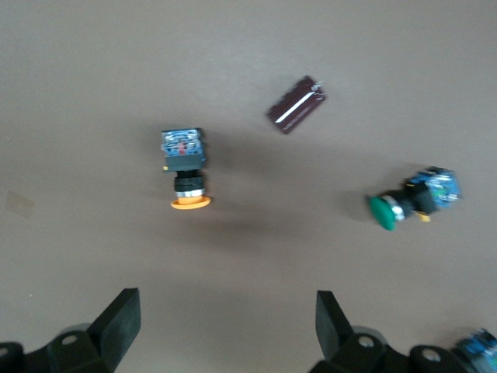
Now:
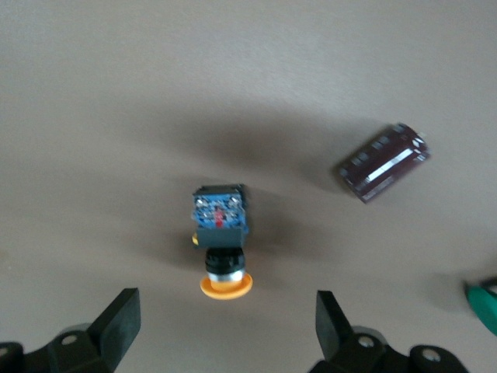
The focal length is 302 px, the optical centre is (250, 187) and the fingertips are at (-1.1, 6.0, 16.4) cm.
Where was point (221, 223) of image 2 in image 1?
[183, 151]
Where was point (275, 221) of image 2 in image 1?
[225, 154]
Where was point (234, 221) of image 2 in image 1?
[192, 149]
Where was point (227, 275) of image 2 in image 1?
[189, 192]
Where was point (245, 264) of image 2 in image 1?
[203, 186]
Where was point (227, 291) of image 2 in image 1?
[190, 204]
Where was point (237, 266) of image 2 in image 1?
[197, 185]
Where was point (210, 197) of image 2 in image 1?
[174, 133]
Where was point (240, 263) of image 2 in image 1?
[199, 183]
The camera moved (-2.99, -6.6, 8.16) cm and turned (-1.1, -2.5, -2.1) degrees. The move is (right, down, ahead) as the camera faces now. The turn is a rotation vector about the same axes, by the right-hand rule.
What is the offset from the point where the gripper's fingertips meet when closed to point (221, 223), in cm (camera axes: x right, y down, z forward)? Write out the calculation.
Match in image 1: (183, 151)
Lens distortion: small
Corrected for the turn = (183, 151) rotated by (1.1, 2.5, 2.1) degrees = (198, 143)
Parallax in y = 143 - 223 = -80 px
Pixels from centre = 143 - 187 = -44 px
Depth = (focal length · move down - pixels from centre · move ahead) / parallax = (302 · (-6.6) - (-44) · 8.16) / (-80) = (-1993.2 - (-359.04)) / (-80) = -1634.16 / (-80) = 20.4 cm
Right of the camera = (x - centre x) · depth / focal length = (221 - 250) · 20.4 / 302 = -2.0 cm
Down from the camera = (y - centre y) · depth / focal length = (223 - 187) · 20.4 / 302 = 2.4 cm
Offset = (right, down, depth) - fingertips = (-2.0, 2.4, 20.4) - (-1.1, 6.0, 16.4) = (-0.9, -3.6, 4.0) cm
Between the fingers? no
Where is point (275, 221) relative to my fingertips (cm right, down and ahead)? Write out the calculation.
Match in image 1: (225, 154)
Lens distortion: small
Corrected for the turn = (225, 154) rotated by (1.1, 2.5, 2.1) degrees = (240, 148)
Parallax in y = 148 - 221 = -73 px
Pixels from centre = 148 - 187 = -39 px
Depth = (focal length · move down - pixels from centre · move ahead) / parallax = (302 · (-6.6) - (-39) · 8.16) / (-73) = (-1993.2 - (-318.24)) / (-73) = -1674.96 / (-73) = 22.9 cm
Right of the camera = (x - centre x) · depth / focal length = (275 - 250) · 22.9 / 302 = 1.9 cm
Down from the camera = (y - centre y) · depth / focal length = (221 - 187) · 22.9 / 302 = 2.6 cm
Offset = (right, down, depth) - fingertips = (1.9, 2.6, 22.9) - (-1.1, 6.0, 16.4) = (3.0, -3.4, 6.5) cm
Between the fingers? no
